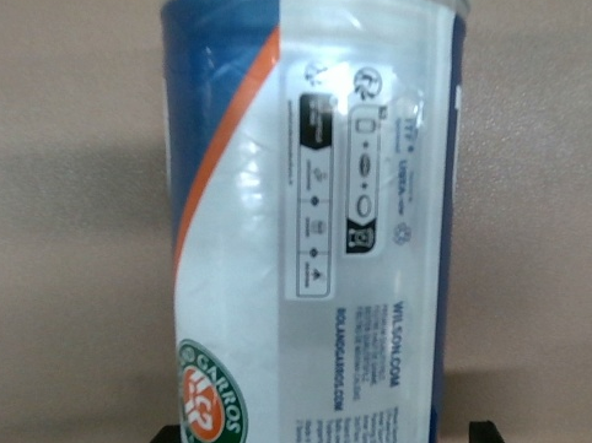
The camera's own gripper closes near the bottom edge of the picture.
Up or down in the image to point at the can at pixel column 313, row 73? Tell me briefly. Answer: Up, in its own frame.
